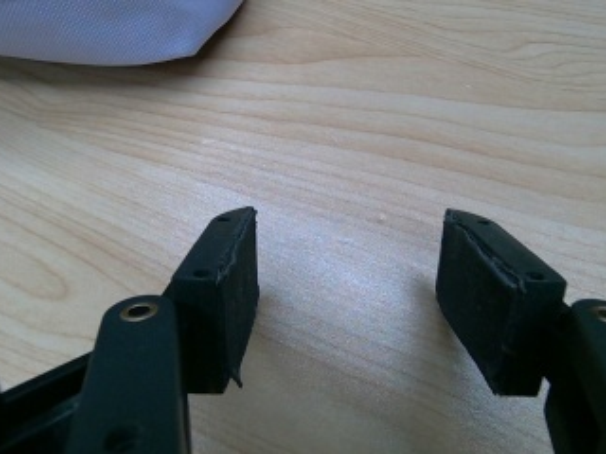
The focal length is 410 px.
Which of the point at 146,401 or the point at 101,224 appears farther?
the point at 101,224

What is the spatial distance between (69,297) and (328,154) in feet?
0.29

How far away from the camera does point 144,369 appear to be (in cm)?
5.5

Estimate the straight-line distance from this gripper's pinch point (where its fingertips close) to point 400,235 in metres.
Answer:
0.02

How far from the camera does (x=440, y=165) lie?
0.430ft

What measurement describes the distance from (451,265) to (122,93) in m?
0.13

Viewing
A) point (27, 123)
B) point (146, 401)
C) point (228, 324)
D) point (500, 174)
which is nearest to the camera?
point (146, 401)

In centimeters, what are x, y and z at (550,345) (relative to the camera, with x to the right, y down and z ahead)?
(4.3, 2.1, 7.0)

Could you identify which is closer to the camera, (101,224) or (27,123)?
(101,224)

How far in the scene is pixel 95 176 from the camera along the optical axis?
0.14m

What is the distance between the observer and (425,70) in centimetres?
15.5

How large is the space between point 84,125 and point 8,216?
0.04 meters

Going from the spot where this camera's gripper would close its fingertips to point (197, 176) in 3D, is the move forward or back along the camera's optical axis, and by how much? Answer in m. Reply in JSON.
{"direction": "forward", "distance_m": 0.021}

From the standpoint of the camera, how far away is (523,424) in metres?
0.09

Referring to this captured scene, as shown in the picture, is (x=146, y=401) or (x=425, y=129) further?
(x=425, y=129)

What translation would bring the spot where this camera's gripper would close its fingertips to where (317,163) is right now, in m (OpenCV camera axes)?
(-0.008, -0.029, 0.022)

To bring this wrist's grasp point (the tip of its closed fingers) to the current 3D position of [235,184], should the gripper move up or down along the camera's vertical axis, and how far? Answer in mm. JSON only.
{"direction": "up", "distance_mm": 22}

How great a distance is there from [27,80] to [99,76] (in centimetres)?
2.8

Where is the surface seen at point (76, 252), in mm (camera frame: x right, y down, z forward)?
(-66, 7, 121)

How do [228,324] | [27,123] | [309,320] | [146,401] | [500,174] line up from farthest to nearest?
[27,123] > [500,174] > [309,320] > [228,324] > [146,401]

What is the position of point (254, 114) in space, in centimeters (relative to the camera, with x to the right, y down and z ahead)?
(-1.7, -4.0, 14.6)

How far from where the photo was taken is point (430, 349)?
102 mm

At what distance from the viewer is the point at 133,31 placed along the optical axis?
13.3 centimetres

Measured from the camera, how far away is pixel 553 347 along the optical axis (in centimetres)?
7.0

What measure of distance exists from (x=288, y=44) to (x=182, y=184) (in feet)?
0.25

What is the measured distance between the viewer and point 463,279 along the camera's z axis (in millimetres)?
86

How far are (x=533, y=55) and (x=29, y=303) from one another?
0.628ft
